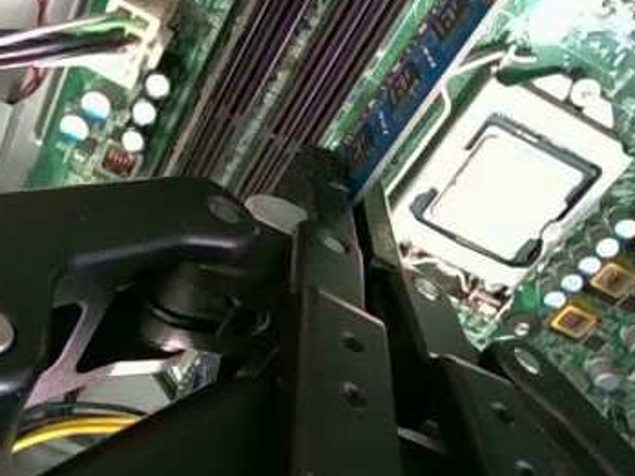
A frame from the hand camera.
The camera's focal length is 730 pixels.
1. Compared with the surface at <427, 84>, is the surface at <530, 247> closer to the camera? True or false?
False
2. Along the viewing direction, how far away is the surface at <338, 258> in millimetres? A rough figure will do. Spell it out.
One hundred twenty-four millimetres
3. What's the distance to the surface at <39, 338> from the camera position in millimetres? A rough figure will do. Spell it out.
Seventy-five millimetres
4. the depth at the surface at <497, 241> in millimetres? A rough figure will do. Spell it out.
Two hundred seven millimetres
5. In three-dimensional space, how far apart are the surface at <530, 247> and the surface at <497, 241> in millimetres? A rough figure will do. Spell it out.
Ten millimetres
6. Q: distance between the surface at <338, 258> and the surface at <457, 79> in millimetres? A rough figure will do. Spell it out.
Eighty-one millimetres
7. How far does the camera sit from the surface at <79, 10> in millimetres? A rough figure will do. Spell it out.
One hundred eighty-five millimetres
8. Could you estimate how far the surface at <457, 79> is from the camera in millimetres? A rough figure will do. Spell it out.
One hundred eighty-five millimetres
